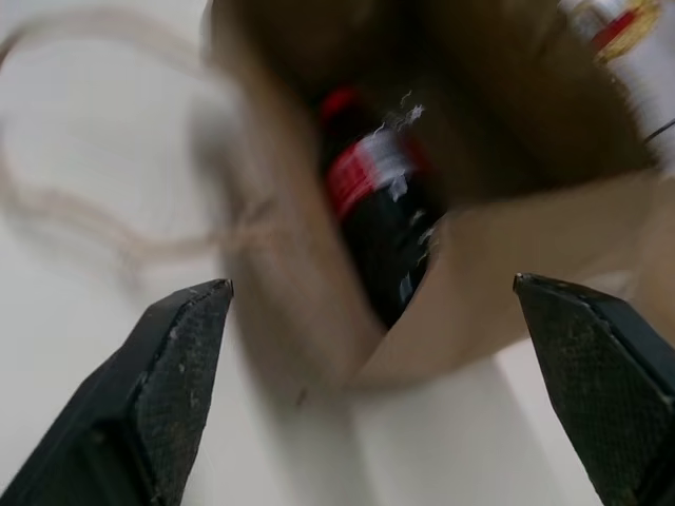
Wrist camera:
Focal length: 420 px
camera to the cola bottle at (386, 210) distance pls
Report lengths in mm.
191

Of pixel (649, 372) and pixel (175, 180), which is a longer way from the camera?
pixel (175, 180)

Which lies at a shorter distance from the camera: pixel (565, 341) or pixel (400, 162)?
pixel (565, 341)

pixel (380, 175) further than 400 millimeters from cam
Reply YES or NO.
NO

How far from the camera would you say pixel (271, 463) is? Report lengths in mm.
161

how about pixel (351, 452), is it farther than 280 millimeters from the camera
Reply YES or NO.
NO

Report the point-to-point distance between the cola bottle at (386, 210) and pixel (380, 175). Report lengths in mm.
20

